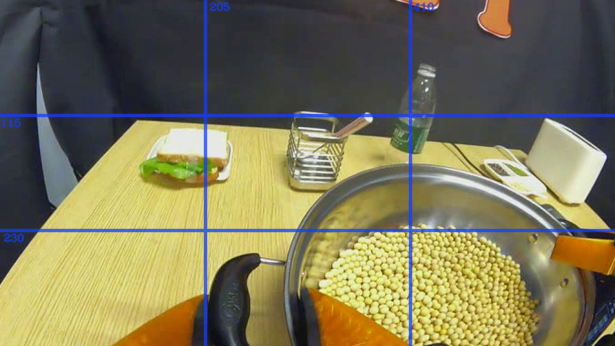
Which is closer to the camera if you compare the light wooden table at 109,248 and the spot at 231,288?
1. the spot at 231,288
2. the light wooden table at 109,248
1
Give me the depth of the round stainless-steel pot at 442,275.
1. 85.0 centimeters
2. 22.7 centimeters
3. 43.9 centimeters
2
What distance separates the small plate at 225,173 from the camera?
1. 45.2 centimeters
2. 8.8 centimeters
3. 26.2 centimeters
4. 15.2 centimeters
1
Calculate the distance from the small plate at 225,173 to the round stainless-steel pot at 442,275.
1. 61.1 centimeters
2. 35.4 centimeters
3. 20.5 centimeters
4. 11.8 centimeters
2
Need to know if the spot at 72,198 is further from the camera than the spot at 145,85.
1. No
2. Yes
1
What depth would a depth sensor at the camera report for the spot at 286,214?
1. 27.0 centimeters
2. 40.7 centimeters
2
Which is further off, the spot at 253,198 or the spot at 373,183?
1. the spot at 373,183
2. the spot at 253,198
2
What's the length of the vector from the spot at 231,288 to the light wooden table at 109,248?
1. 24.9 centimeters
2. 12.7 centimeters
1
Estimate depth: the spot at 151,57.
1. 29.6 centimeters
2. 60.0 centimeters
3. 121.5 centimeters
2
